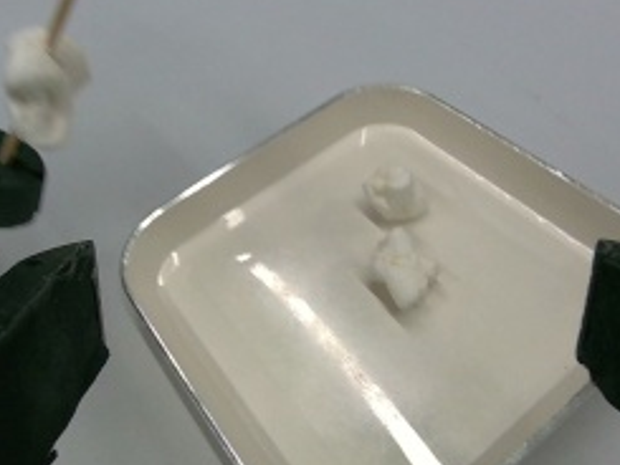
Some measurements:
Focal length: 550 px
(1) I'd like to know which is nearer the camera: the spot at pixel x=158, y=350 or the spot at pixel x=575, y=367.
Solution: That would be the spot at pixel x=575, y=367.
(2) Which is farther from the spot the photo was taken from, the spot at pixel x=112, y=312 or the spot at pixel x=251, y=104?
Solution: It would be the spot at pixel x=251, y=104.
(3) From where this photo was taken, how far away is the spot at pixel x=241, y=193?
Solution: That's 23.7 cm.
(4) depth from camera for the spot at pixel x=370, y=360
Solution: About 18.6 cm.
